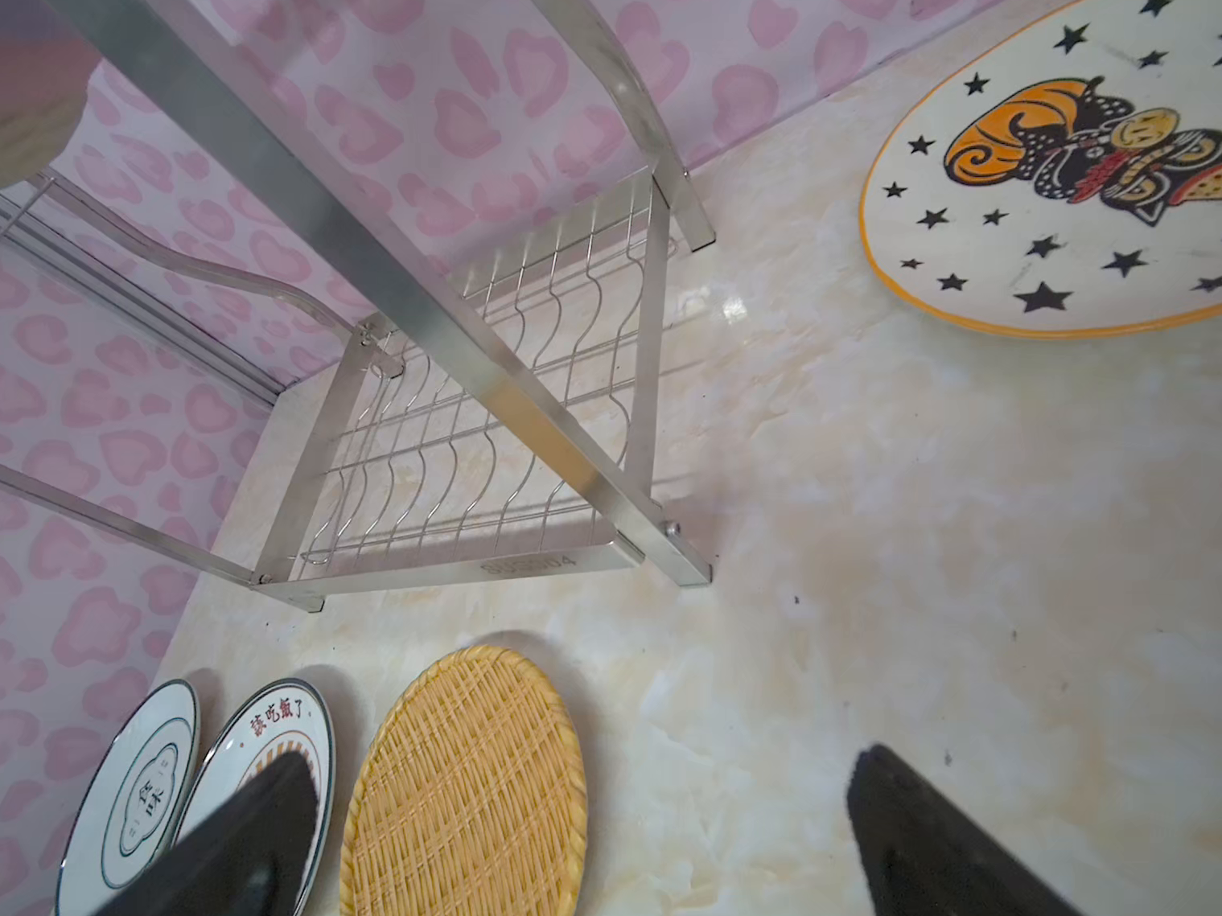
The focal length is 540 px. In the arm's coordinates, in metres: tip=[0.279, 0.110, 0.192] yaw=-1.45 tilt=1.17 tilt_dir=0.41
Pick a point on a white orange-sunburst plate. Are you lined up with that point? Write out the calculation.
White orange-sunburst plate: at (1181, 186)
Going straight down, the gripper lands at: (836, 839)
Gap right in the image ≈ 0.216 m
Gap up in the image ≈ 0.235 m
Image right, in the arm's axes = (cos(yaw), sin(yaw)) = (cos(-1.45), sin(-1.45)) = (0.121, -0.993)
Image up, in the arm's axes = (-sin(yaw), cos(yaw)) = (0.993, 0.121)
Move = gap right × image right + gap up × image up = 0.216 × (0.121, -0.993) + 0.235 × (0.993, 0.121) = (0.259, -0.186) m
New position = tip + move = (0.279, 0.110) + (0.259, -0.186) = (0.538, -0.076) m
Distance to move = √(0.259² + (-0.186)²) = 0.319 m
Lined up (within 0.02 m)? 0.319 ≥ 0.02, so no
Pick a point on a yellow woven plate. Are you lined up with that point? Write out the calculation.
Yellow woven plate: at (467, 810)
Going straight down, the gripper lands at: (836, 839)
Gap right in the image ≈ -0.196 m
Gap up in the image ≈ 0.017 m
Image right, in the arm's axes = (cos(yaw), sin(yaw)) = (cos(-1.45), sin(-1.45)) = (0.121, -0.993)
Image up, in the arm's axes = (-sin(yaw), cos(yaw)) = (0.993, 0.121)
Move = gap right × image right + gap up × image up = -0.196 × (0.121, -0.993) + 0.017 × (0.993, 0.121) = (-0.007, 0.197) m
New position = tip + move = (0.279, 0.110) + (-0.007, 0.197) = (0.272, 0.307) m
Distance to move = √((-0.007)² + 0.197²) = 0.197 m
Lined up (within 0.02 m)? 0.197 ≥ 0.02, so no
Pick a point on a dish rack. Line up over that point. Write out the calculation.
Dish rack: at (473, 468)
Going straight down, the gripper lands at: (836, 839)
Gap right in the image ≈ -0.234 m
Gap up in the image ≈ 0.261 m
Image right, in the arm's axes = (cos(yaw), sin(yaw)) = (cos(-1.45), sin(-1.45)) = (0.121, -0.993)
Image up, in the arm's axes = (-sin(yaw), cos(yaw)) = (0.993, 0.121)
Move = gap right × image right + gap up × image up = -0.234 × (0.121, -0.993) + 0.261 × (0.993, 0.121) = (0.231, 0.264) m
New position = tip + move = (0.279, 0.110) + (0.231, 0.264) = (0.510, 0.374) m
Distance to move = √(0.231² + 0.264²) = 0.351 m
Lined up to begin with (within 0.02 m)? 0.351 ≥ 0.02, so no
